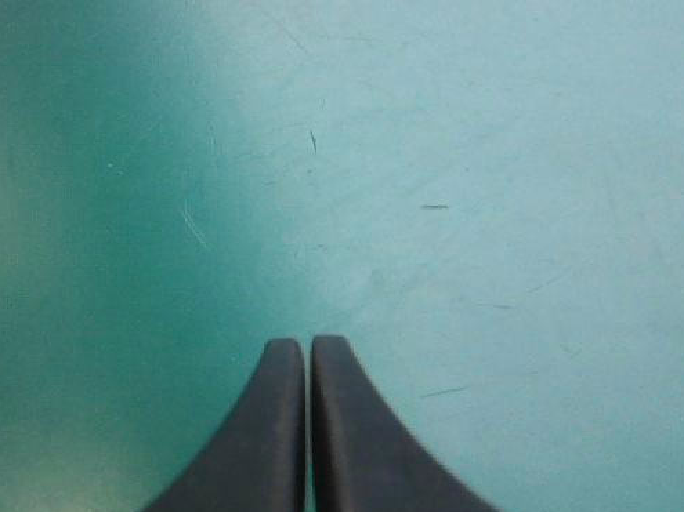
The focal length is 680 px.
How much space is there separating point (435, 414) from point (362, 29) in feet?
0.482

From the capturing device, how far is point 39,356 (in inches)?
9.06

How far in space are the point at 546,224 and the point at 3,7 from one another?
228 millimetres

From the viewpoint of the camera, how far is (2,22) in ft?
0.868

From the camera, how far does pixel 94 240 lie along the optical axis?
24.1cm

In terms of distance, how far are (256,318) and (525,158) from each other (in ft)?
0.371

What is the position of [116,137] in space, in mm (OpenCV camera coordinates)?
(-85, -45, 252)

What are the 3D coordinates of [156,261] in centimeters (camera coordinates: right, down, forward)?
(-6.6, 0.2, 23.9)

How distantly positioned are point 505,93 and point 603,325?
3.57 inches

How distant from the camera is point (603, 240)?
24.4 centimetres

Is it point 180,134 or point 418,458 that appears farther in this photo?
point 180,134

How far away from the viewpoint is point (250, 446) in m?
0.083

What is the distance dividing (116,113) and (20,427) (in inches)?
4.58

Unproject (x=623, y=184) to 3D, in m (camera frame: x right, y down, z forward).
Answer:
(0.100, -0.026, 0.250)

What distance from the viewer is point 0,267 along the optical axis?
9.37 inches

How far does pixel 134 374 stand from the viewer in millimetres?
229

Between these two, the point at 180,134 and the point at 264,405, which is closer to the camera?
the point at 264,405

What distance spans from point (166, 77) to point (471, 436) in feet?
0.559

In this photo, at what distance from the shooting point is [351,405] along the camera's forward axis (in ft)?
0.306

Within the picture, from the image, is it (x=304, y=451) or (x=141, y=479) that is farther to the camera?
(x=141, y=479)

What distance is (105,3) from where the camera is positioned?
0.877 feet
